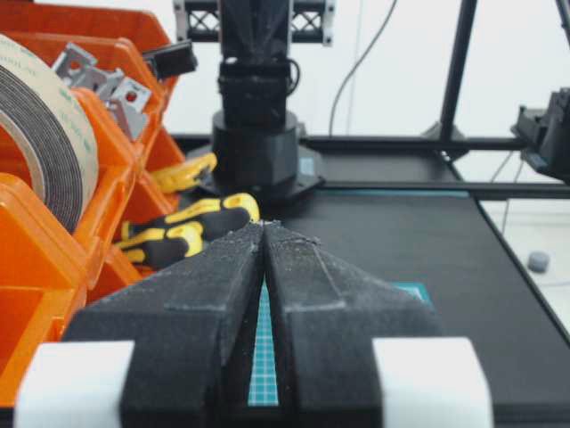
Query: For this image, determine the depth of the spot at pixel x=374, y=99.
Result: The camera is 145.7 centimetres from the spot at pixel x=374, y=99.
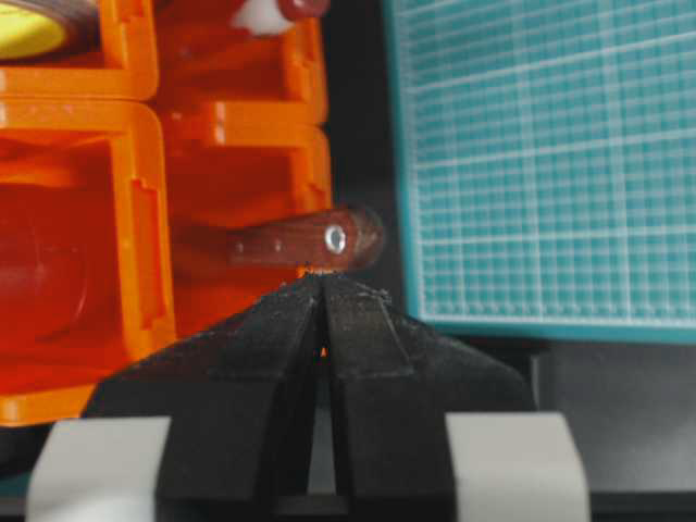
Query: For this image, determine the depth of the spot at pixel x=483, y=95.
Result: The camera is 42.8 centimetres from the spot at pixel x=483, y=95.
